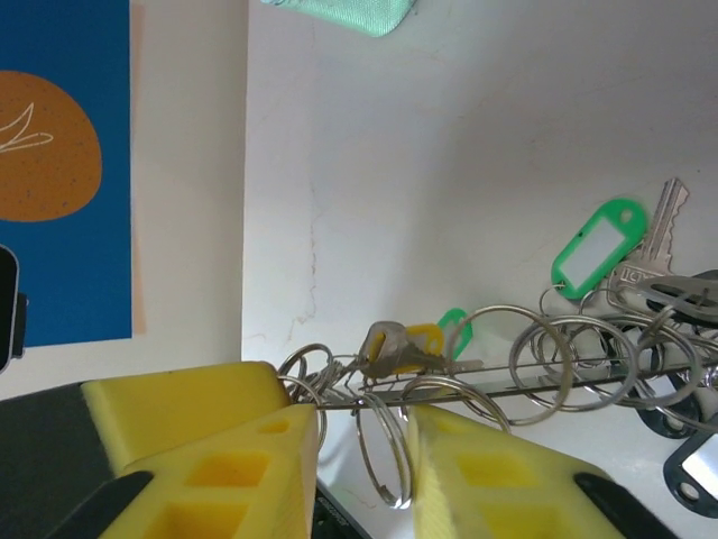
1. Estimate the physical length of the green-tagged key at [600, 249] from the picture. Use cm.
4.8 cm
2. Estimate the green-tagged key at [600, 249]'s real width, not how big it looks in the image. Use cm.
2.1 cm
